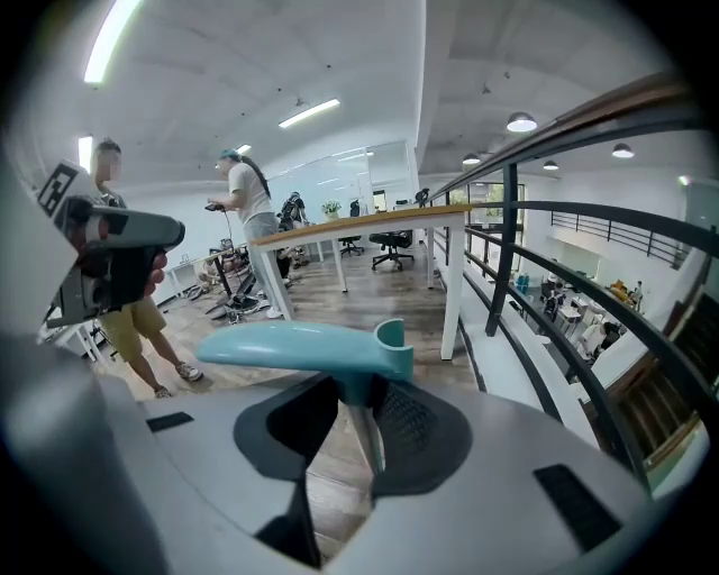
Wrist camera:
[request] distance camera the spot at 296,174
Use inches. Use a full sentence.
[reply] In this image, the depth of the spot at 296,174 is roughly 153.5 in.
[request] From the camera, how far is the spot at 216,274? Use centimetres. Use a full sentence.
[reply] The spot at 216,274 has a depth from the camera of 365.3 cm.
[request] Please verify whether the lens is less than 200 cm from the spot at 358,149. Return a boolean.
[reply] False
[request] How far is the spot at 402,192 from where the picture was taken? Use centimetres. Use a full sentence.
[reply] Measured from the camera, the spot at 402,192 is 587.7 cm away.
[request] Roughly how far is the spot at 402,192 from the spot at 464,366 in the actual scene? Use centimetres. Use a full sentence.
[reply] The vector from the spot at 402,192 to the spot at 464,366 has a length of 657.6 cm.
